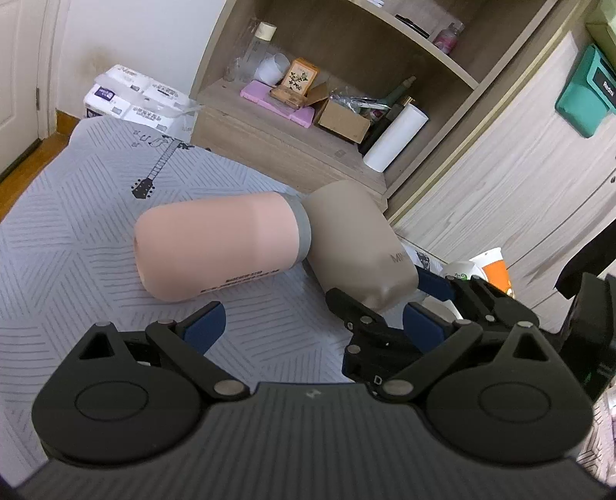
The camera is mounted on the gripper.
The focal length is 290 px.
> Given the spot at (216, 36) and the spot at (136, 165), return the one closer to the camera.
the spot at (136, 165)
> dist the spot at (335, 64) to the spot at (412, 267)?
roughly 0.671m
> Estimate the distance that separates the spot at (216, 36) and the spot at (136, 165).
roughly 0.363m
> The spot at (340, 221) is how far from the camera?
roughly 0.215m
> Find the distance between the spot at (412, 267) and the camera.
roughly 0.213m
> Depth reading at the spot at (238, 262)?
roughly 0.168m
